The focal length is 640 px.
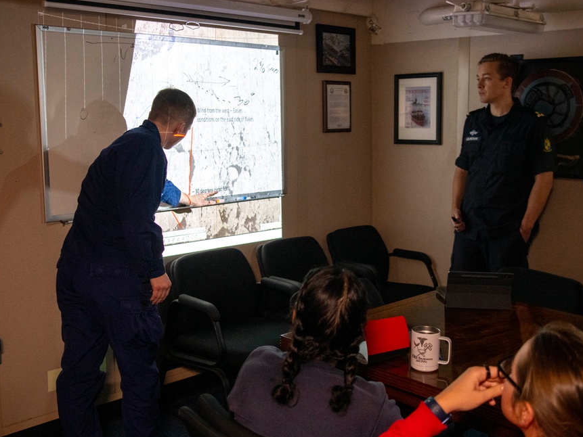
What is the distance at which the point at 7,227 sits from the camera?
3064 millimetres

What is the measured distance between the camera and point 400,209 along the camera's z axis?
4.72 metres

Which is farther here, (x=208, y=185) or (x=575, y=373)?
(x=208, y=185)

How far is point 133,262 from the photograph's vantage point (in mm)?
2780

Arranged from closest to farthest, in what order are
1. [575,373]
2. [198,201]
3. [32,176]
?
[575,373] → [32,176] → [198,201]

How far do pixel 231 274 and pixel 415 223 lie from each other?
1625 millimetres

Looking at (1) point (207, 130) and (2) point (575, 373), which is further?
(1) point (207, 130)

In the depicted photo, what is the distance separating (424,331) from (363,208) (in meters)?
2.82

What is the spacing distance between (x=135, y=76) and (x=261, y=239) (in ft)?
4.27

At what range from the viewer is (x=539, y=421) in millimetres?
1207

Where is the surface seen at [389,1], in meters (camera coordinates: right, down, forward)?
(0.70, -1.56, 4.52)

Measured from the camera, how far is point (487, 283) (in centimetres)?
266

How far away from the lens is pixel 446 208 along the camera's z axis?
444 centimetres

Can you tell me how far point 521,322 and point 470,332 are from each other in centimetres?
25

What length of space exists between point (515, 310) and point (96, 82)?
2.29 meters

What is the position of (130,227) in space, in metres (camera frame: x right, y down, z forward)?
(-0.67, 0.04, 2.67)

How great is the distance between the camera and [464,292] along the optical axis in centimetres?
268

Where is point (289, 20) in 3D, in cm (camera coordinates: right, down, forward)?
(-1, -120, 384)

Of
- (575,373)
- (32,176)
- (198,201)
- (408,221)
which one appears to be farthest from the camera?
(408,221)

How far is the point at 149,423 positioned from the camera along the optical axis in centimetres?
292

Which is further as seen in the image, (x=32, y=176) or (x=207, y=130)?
(x=207, y=130)

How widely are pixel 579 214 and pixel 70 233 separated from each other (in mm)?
2833

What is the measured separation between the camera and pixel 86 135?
3.26 m
